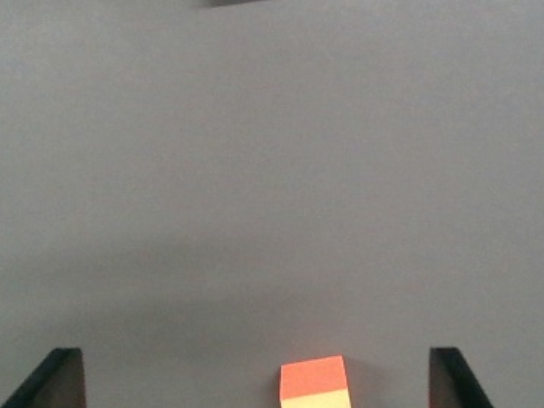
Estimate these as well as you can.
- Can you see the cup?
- no
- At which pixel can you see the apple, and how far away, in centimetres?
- No apple in view, so I can't say.
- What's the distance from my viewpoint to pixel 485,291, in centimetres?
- It's about 56.3 cm away.
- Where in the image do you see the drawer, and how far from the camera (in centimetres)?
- I can't see the drawer here.
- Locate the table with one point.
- 525,96
